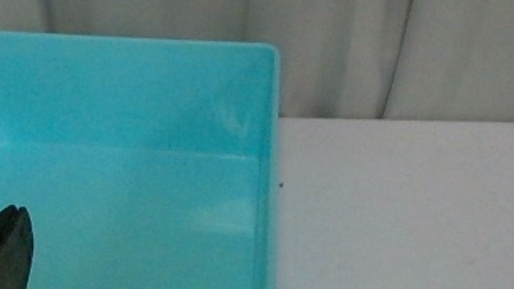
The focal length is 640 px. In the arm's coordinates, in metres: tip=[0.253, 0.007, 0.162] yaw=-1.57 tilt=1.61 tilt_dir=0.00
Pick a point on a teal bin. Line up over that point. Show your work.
Teal bin: pixel (134, 146)
Spot straight below the gripper: below the image
Gap right in the image ≈ -0.072 m
Gap up in the image ≈ 0.356 m
Image right, in the arm's axes = (cos(yaw), sin(yaw)) = (cos(-1.57), sin(-1.57)) = (0.001, -1.000)
Image up, in the arm's axes = (-sin(yaw), cos(yaw)) = (1.000, 0.001)
Move = gap right · image right + gap up · image up = -0.072 · (0.001, -1.000) + 0.356 · (1.000, 0.001) = (0.356, 0.072) m
Goal = tip + move = (0.253, 0.007) + (0.356, 0.072) = (0.609, 0.079) m
Length of the move = √(0.356² + 0.072²) = 0.363 m
Lined up before moving (within 0.02 m)? 0.363 ≥ 0.02, so no
